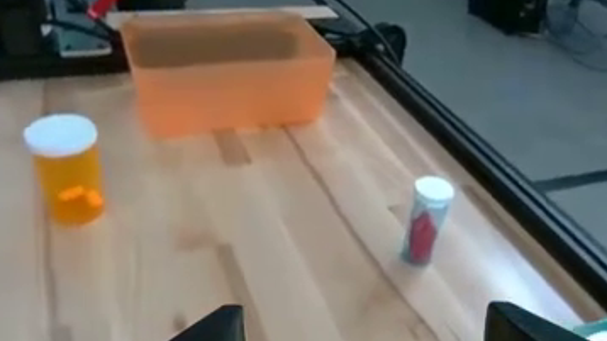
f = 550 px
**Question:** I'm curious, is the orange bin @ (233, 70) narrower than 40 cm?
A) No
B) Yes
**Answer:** B) Yes

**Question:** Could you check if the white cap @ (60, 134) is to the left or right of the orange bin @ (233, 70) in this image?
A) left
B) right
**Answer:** A) left

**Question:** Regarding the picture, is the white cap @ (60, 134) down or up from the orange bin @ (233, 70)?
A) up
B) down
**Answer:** B) down

